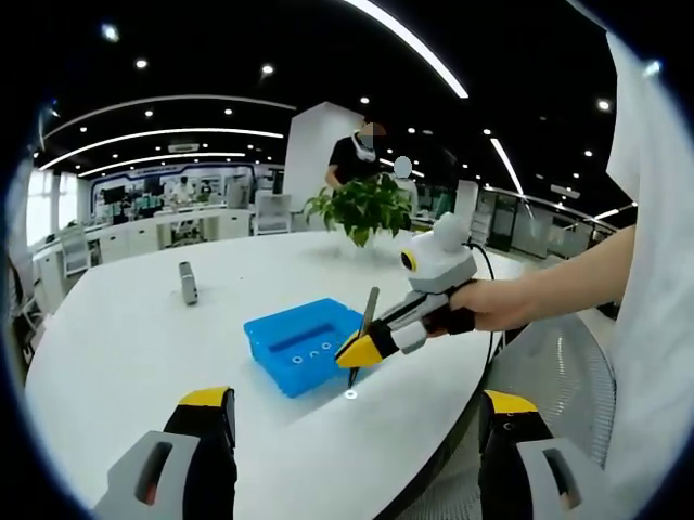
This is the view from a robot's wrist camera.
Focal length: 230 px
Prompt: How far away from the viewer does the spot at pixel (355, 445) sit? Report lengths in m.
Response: 0.196 m

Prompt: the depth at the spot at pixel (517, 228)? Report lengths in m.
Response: 4.590 m

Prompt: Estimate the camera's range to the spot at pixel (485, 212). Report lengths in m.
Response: 5.052 m

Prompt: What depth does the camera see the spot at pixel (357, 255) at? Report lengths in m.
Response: 0.921 m

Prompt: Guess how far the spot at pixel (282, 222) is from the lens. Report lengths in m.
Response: 2.770 m

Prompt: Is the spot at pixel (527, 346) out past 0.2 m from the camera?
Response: yes

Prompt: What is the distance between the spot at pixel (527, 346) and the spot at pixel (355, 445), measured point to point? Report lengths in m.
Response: 0.296 m

